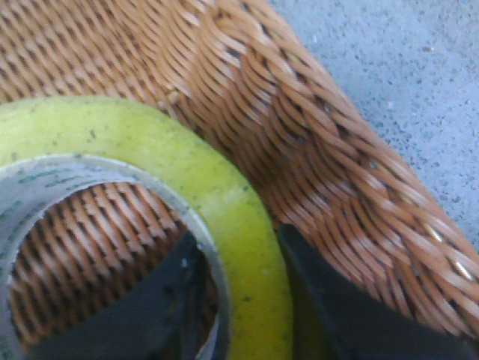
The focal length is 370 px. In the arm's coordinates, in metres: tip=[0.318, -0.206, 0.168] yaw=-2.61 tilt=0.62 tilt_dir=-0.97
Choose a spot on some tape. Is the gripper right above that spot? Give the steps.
Tape: pixel (63, 145)
Spot straight below the gripper: (238, 270)
Offset right in the picture: about -0.041 m
Offset up in the picture: about 0.027 m
Picture right, in the arm's axes = (cos(yaw), sin(yaw)) = (cos(-2.61), sin(-2.61)) = (-0.862, -0.507)
Picture up, in the arm's axes = (-sin(yaw), cos(yaw)) = (0.507, -0.862)
Move = offset right * picture right + offset up * picture up = -0.041 * (-0.862, -0.507) + 0.027 * (0.507, -0.862) = (0.049, -0.002) m
New position = tip + move = (0.318, -0.206) + (0.049, -0.002) = (0.367, -0.208) m
Length of the move = sqrt(0.049^2 + (-0.002)^2) = 0.049 m
Lined up (within 0.02 m)? 0.049 >= 0.02, so no
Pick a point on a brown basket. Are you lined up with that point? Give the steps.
Brown basket: pixel (221, 64)
Spot straight below the gripper: (238, 270)
Offset right in the picture: about -0.008 m
Offset up in the picture: about 0.073 m
Picture right, in the arm's axes = (cos(yaw), sin(yaw)) = (cos(-2.61), sin(-2.61)) = (-0.862, -0.507)
Picture up, in the arm's axes = (-sin(yaw), cos(yaw)) = (0.507, -0.862)
Move = offset right * picture right + offset up * picture up = -0.008 * (-0.862, -0.507) + 0.073 * (0.507, -0.862) = (0.044, -0.059) m
New position = tip + move = (0.318, -0.206) + (0.044, -0.059) = (0.362, -0.265) m
Length of the move = sqrt(0.044^2 + (-0.059)^2) = 0.074 m
Lined up (within 0.02 m)? 0.074 >= 0.02, so no
